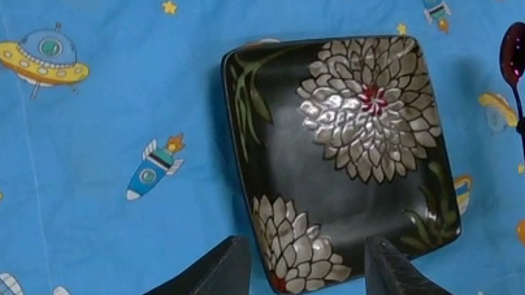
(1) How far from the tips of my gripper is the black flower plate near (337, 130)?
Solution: about 28.6 cm
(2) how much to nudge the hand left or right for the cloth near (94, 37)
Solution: 15.5 cm to the left
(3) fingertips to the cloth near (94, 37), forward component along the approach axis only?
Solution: about 22.6 cm
